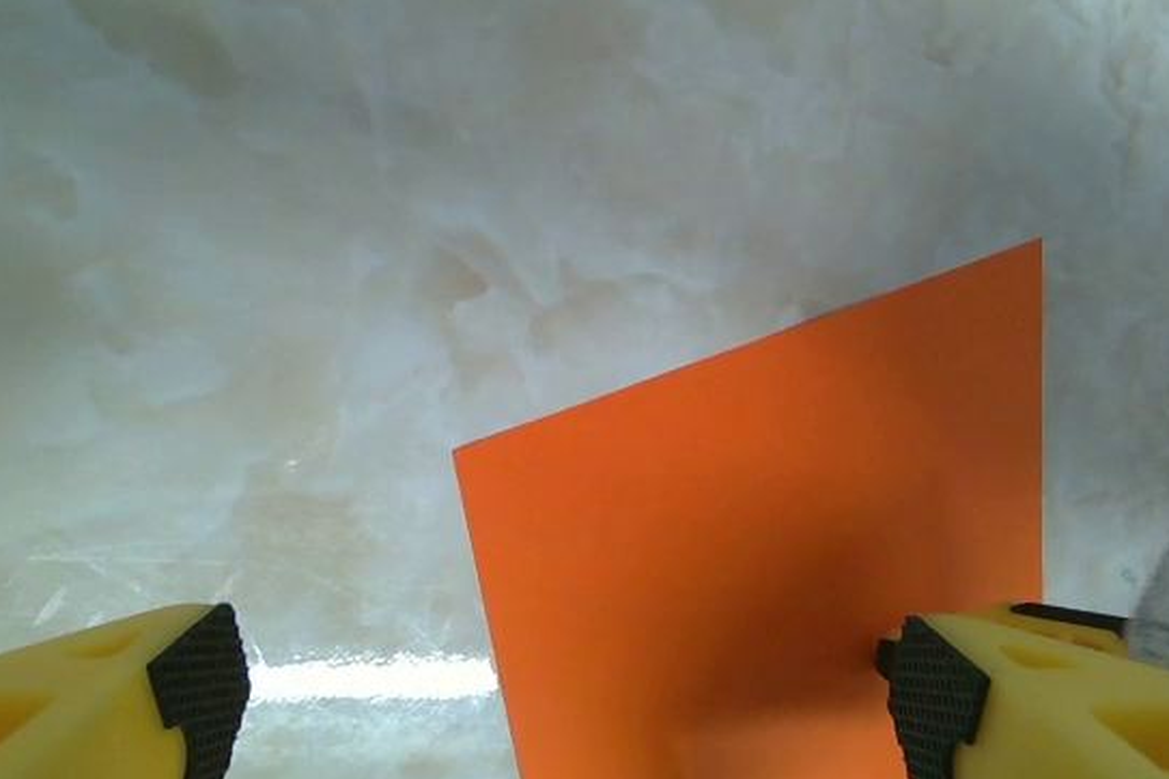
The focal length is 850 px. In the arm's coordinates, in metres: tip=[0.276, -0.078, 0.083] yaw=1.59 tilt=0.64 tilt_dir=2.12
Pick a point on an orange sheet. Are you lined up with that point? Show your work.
Orange sheet: at (702, 541)
Going straight down, the gripper lands at: (353, 479)
Error right in the picture: about 0.083 m
Error up in the picture: about -0.029 m
Picture right, in the arm's axes = (cos(yaw), sin(yaw)) = (cos(1.59), sin(1.59)) = (-0.019, 1.000)
Picture up, in the arm's axes = (-sin(yaw), cos(yaw)) = (-1.000, -0.019)
Move = error right * picture right + error up * picture up = 0.083 * (-0.019, 1.000) + (-0.029) * (-1.000, -0.019) = (0.027, 0.084) m
Target = tip + move = (0.276, -0.078) + (0.027, 0.084) = (0.303, 0.006) m
Distance to move = sqrt(0.027^2 + 0.084^2) = 0.088 m
Lined up (within 0.02 m)? 0.088 >= 0.02, so no
